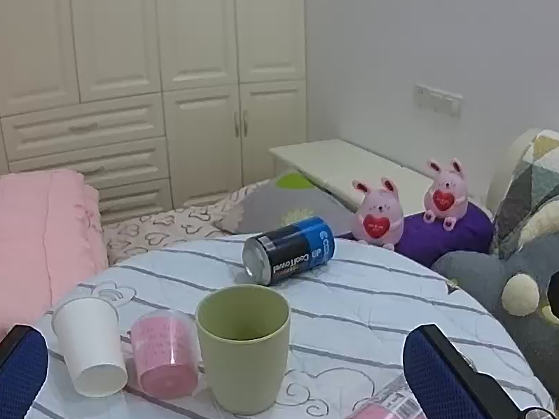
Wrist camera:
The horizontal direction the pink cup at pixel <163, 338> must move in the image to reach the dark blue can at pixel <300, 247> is right.
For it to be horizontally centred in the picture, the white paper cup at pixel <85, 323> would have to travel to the right.
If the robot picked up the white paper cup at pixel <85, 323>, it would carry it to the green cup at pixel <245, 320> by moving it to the right in the frame.
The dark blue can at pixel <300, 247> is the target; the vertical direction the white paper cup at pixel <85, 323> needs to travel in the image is up.
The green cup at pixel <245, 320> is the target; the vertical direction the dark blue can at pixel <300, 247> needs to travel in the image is down.
